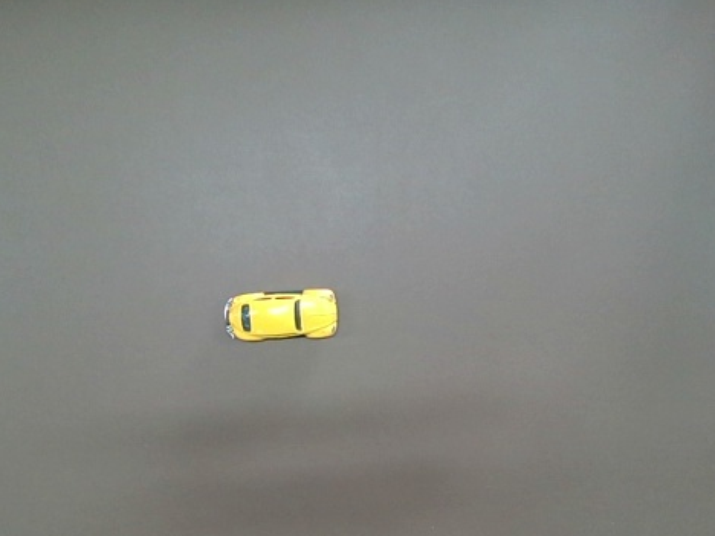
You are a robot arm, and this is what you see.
Input: How wide is the yellow beetle car at (277,313), so I know how far to open the claw (inches)? Reply in plain English.
Output: The physical width of the yellow beetle car at (277,313) comes out to 1.8 in.
Input: Measure longest side of the yellow beetle car at (277,313). I need it in inches. Reply in plain English.
Output: The true length of the yellow beetle car at (277,313), not its pixel size, is 4.3 in.
